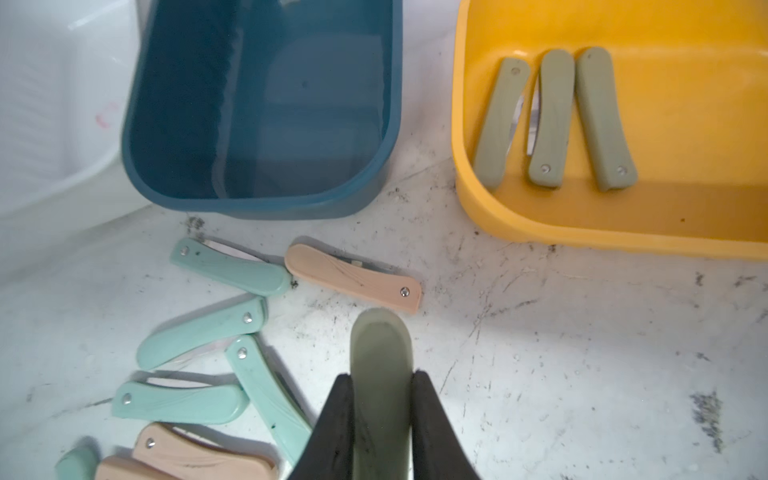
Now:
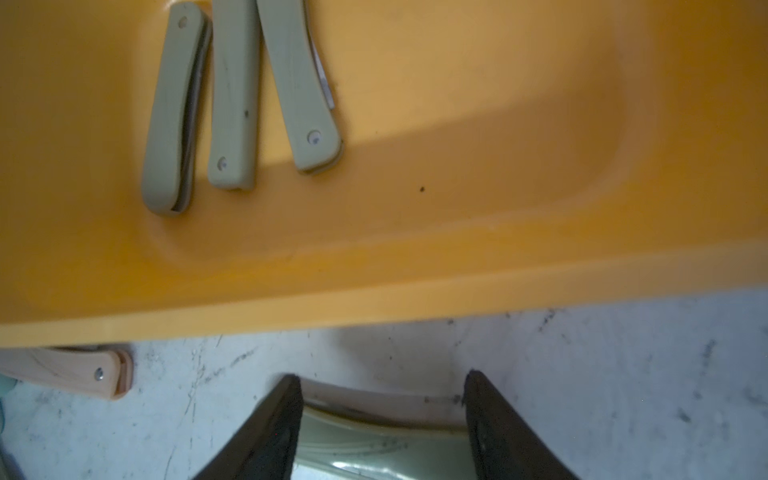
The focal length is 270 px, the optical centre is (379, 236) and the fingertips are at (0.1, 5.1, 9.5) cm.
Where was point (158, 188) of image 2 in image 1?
[487, 171]
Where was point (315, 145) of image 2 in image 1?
[620, 175]
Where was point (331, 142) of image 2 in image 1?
[633, 176]
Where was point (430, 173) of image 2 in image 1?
[689, 211]
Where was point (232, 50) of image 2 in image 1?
[558, 100]
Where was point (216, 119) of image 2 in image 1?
[540, 140]
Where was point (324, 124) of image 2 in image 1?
[629, 164]
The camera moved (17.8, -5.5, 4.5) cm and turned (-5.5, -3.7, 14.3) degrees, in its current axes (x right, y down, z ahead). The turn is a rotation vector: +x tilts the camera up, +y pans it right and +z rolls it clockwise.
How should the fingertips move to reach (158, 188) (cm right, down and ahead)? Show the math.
In image 1: (487, 171)
Lens distortion: small
With the camera's turn undone = (487, 171) rotated by (5.5, 3.7, -14.3) degrees = (487, 112)
Disparity in x = 487 - 158 = 329 px
Pixels from centre = 487 - 379 = 108 px
Depth = (focal length * move right - pixels from centre * move ahead) / disparity = (270 * 17.8 - 108 * 4.5) / 329 = (4806 - 486) / 329 = 4320 / 329 = 13.1 cm
Right of the camera ≈ -10.8 cm
Down from the camera ≈ -2.2 cm
Offset = (right, down, depth) - fingertips = (-10.8, -2.2, 13.1) - (0.1, 5.1, 9.5) = (-10.9, -7.3, 3.6) cm
Between the fingers? no
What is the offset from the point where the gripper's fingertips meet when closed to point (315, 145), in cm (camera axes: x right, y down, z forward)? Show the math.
In image 1: (620, 175)
Lens distortion: small
With the camera's turn undone = (620, 175) rotated by (5.5, 3.7, -14.3) degrees = (635, 76)
Disparity in x = 635 - 315 = 320 px
Pixels from centre = 635 - 379 = 256 px
Depth = (focal length * move right - pixels from centre * move ahead) / disparity = (270 * 17.8 - 256 * 4.5) / 320 = (4806 - 1152) / 320 = 3654 / 320 = 11.4 cm
Right of the camera ≈ -2.7 cm
Down from the camera ≈ -3.6 cm
Offset = (right, down, depth) - fingertips = (-2.7, -3.6, 11.4) - (0.1, 5.1, 9.5) = (-2.8, -8.7, 1.9) cm
Between the fingers? no
